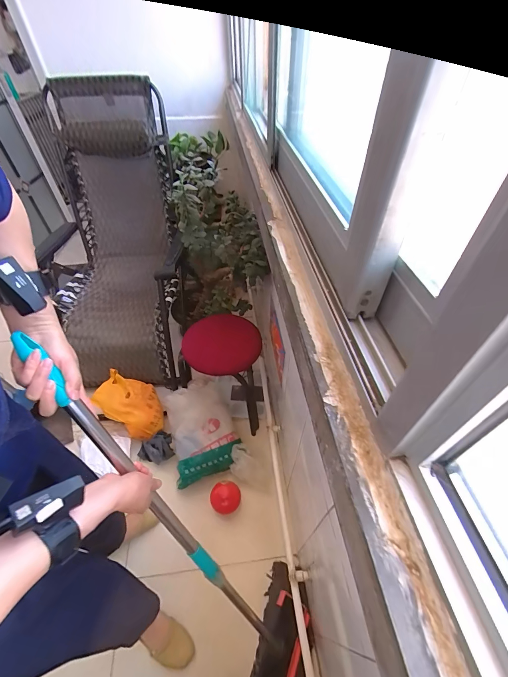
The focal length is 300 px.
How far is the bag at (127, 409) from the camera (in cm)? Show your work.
Edges: (105, 381), (163, 429)
Physical size ≈ 32.1 cm
Size in the image = √((163 − 105)² + (429 − 381)²) = 75 px
Distance from the camera = focal length × physical size ÷ size in the image = 300 × 32.1 ÷ 75 = 128.4 cm
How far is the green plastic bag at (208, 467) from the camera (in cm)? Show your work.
Edges: (177, 467), (241, 443)
Physical size ≈ 26.4 cm
Size in the image = √((241 − 177)² + (467 − 443)²) = 68 px
Distance from the camera = focal length × physical size ÷ size in the image = 300 × 26.4 ÷ 68 = 116.5 cm
